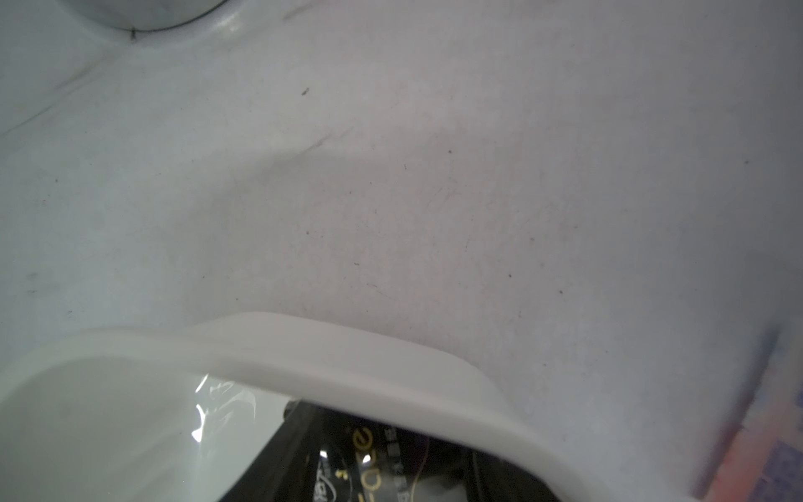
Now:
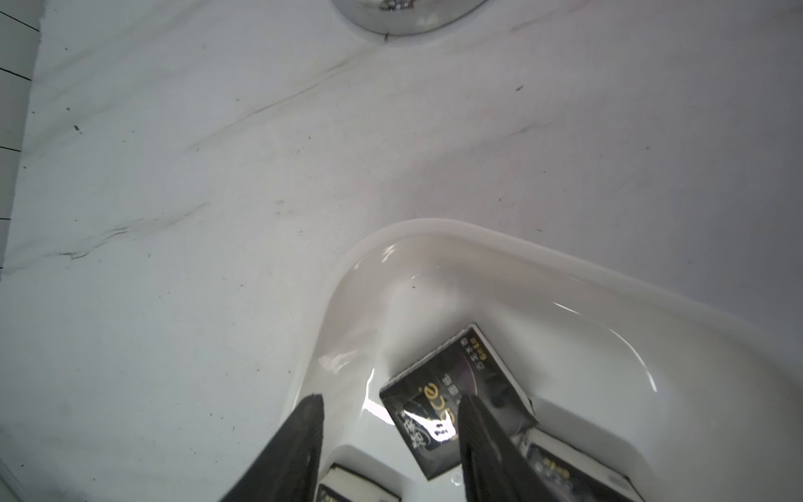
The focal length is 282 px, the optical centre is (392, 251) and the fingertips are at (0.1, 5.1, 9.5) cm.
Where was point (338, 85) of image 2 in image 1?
[80, 105]
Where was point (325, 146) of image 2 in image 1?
[79, 190]
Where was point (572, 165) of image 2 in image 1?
[378, 181]
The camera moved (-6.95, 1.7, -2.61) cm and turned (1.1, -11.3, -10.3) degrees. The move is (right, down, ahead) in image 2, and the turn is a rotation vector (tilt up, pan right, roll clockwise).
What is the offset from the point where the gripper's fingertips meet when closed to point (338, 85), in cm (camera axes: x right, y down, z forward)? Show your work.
Same point in image 1: (80, 105)
Lens distortion: small
Without the rotation = (80, 105) rotated by (-1.1, 11.3, 10.3) degrees = (208, 94)
Parallax in x = 208 − 338 = -130 px
Pixels from centre = 208 − 392 = -184 px
Depth = (focal length × move right − pixels from centre × move ahead) ÷ parallax = (282 × (-6.95) − (-184) × (-2.61)) ÷ (-130) = (-1959.9 − 480.24) ÷ (-130) = -2440.14 ÷ (-130) = 18.8 cm
Right of the camera ≈ -3.6 cm
Down from the camera ≈ -10.3 cm
From the fingertips = (right, down, depth) − fingertips = (-3.6, -10.3, 18.8) − (0.1, 5.1, 9.5) = (-3.7, -15.4, 9.3) cm
Would the fingertips close on that exact spot? no
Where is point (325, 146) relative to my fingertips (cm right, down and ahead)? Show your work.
Same point in image 1: (79, 190)
Lens distortion: small
Without the rotation = (79, 190) rotated by (-1.1, 11.3, 10.3) degrees = (195, 164)
Parallax in x = 195 − 325 = -130 px
Pixels from centre = 195 − 392 = -197 px
Depth = (focal length × move right − pixels from centre × move ahead) ÷ parallax = (282 × (-6.95) − (-197) × (-2.61)) ÷ (-130) = (-1959.9 − 514.17) ÷ (-130) = -2474.07 ÷ (-130) = 19.0 cm
Right of the camera ≈ -4.5 cm
Down from the camera ≈ -6.6 cm
From the fingertips = (right, down, depth) − fingertips = (-4.5, -6.6, 19.0) − (0.1, 5.1, 9.5) = (-4.6, -11.7, 9.5) cm
Would the fingertips close on that exact spot? no
